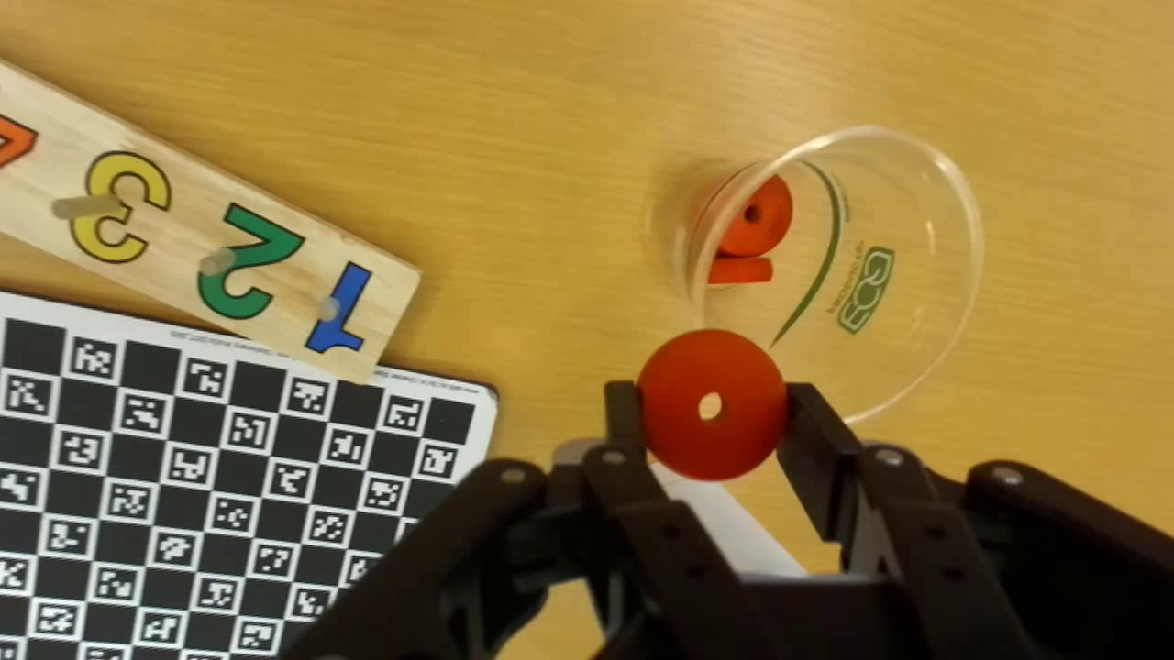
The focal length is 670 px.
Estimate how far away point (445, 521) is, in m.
0.106
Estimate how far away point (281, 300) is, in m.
0.260
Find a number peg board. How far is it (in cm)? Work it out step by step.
Position in the image: (75, 154)
Opposite edges: (148, 295), (212, 167)
Size in the image = √((212 − 148)² + (295 − 167)²) = 143 px
Physical size ≈ 5.4 cm
Distance = focal length × physical size / size in the image = 670 × 5.4 / 143 = 25.3 cm
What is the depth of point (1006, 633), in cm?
7.5
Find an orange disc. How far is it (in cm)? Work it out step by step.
Position in the image: (711, 363)
Opposite edges: (703, 330), (725, 478)
Size in the image = √((725 − 703)² + (478 − 330)²) = 150 px
Physical size ≈ 3.4 cm
Distance = focal length × physical size / size in the image = 670 × 3.4 / 150 = 15.2 cm
